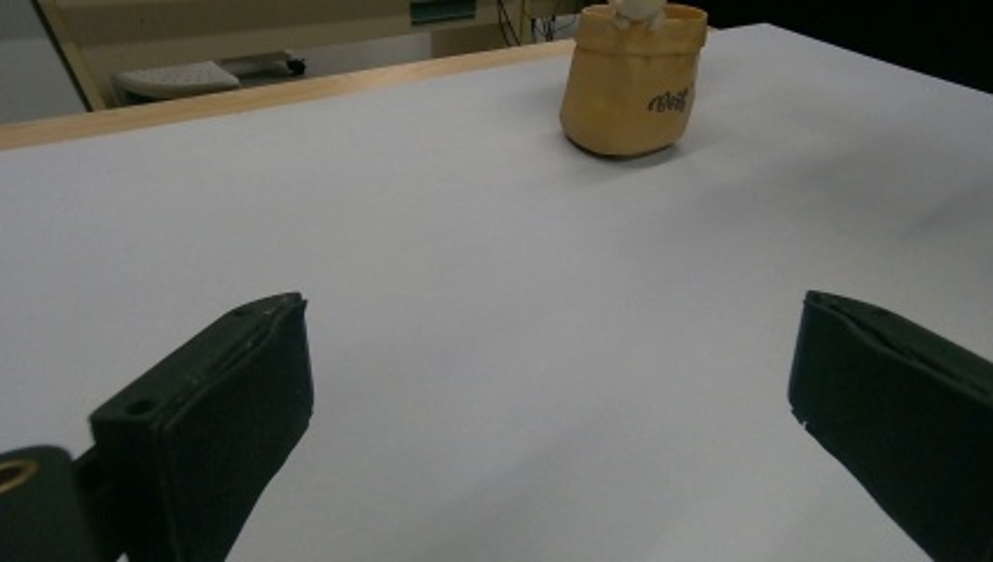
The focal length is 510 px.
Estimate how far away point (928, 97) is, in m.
0.449
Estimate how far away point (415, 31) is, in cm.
149.1
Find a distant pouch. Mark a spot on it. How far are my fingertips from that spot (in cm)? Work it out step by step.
Where the fingertips would meet: pixel (540, 314), depth ~ 11.4 cm
Distant pouch: pixel (633, 80), depth ~ 28.9 cm
Ahead = object depth - fingertip depth = 28.9 - 11.4 = 17.5 cm
Right of the fingertips ~ 6.8 cm
Down from the fingertips ~ -12.2 cm
Distance = sqrt(ahead**2 + right**2 + down**2) = sqrt(17.5**2 + 6.8**2 + (-12.2)**2) = 22.4 cm
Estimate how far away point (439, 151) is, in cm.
32.3
